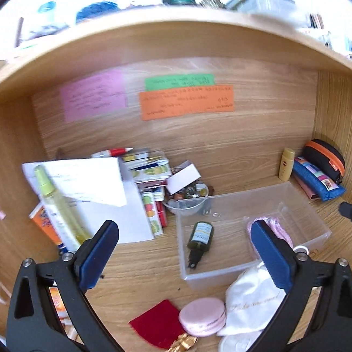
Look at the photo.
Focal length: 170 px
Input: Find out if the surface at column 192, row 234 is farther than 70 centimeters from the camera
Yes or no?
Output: No.
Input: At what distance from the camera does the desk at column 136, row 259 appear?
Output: Depth: 29.2 centimeters.
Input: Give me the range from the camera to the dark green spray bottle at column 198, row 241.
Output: 26.8 centimeters from the camera.
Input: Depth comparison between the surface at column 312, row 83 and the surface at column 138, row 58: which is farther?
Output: The surface at column 312, row 83 is further.
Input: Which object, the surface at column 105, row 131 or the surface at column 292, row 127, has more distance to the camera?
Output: The surface at column 292, row 127 is deeper.
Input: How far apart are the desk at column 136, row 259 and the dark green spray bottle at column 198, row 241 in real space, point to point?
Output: Best guess: 13.1 centimeters.
